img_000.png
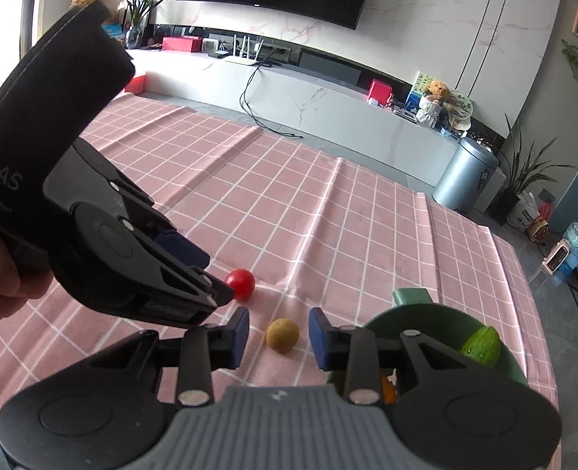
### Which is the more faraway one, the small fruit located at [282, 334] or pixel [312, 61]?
pixel [312, 61]

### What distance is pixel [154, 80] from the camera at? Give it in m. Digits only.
1.656

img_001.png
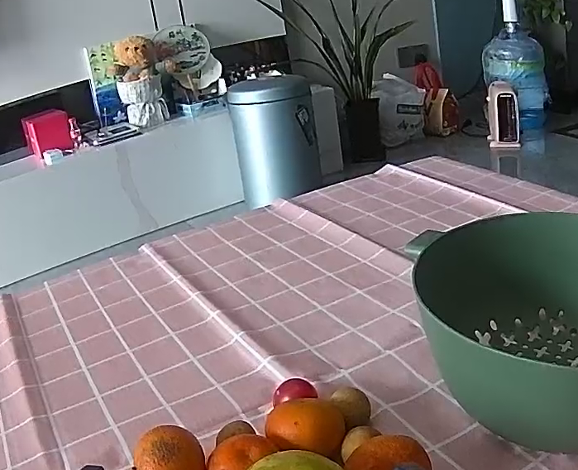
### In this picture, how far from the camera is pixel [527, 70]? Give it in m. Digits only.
2.412

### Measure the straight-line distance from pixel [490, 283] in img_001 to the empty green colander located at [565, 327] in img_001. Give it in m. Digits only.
0.068

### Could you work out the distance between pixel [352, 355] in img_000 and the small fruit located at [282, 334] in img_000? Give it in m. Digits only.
0.151

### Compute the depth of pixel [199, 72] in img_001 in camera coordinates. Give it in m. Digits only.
2.030

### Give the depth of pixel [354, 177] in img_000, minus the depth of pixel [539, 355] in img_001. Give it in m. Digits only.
0.089

